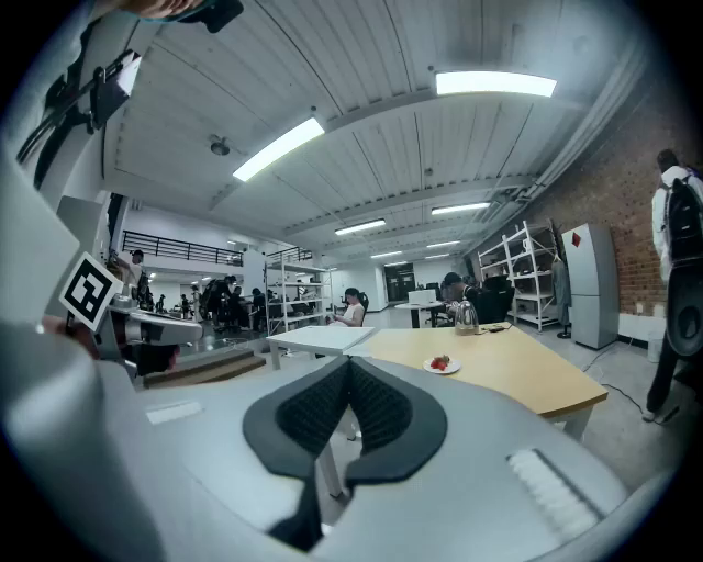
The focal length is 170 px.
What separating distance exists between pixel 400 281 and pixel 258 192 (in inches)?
192.64

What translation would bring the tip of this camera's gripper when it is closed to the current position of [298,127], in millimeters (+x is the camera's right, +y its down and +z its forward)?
(-442, -1294, 988)

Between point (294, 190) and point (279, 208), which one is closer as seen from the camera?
point (294, 190)

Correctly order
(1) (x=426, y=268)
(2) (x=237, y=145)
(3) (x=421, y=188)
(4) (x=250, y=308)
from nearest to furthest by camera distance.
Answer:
1. (2) (x=237, y=145)
2. (3) (x=421, y=188)
3. (4) (x=250, y=308)
4. (1) (x=426, y=268)

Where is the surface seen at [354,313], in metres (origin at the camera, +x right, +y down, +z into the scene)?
(0.042, 0.573, 2.385)

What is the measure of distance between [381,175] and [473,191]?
1.731 metres

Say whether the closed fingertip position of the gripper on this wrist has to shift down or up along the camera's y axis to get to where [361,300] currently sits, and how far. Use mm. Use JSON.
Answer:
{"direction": "down", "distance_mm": 356}

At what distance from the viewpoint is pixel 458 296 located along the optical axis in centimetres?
183.0

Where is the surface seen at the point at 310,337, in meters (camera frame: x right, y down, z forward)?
(-0.338, 0.522, 1.295)

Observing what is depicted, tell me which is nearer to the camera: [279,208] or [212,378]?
[212,378]

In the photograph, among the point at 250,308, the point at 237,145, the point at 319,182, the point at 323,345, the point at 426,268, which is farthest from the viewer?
the point at 426,268

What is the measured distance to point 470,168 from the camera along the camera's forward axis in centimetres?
210.1

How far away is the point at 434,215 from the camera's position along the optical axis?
385.2cm

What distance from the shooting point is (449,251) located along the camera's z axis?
4738mm

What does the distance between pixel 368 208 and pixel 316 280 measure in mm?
2772

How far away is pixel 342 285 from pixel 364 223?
306.2 centimetres

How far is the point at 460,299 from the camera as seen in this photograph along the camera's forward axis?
1807mm

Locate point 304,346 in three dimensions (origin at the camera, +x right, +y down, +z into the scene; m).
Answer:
(-0.328, 0.509, 1.091)

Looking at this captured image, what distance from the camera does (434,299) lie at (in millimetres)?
2871

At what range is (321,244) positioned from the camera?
5.145 m

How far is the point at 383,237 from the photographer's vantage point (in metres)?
4.746

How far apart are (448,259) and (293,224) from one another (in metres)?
4.824

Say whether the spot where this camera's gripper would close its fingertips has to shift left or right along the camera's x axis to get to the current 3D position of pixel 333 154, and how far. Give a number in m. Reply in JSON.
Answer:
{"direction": "left", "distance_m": 0.229}

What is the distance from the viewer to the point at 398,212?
3692 mm

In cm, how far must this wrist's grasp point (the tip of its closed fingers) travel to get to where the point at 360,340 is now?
117.6

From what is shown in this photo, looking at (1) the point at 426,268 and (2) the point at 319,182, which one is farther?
(1) the point at 426,268

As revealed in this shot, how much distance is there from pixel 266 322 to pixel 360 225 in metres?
3.350
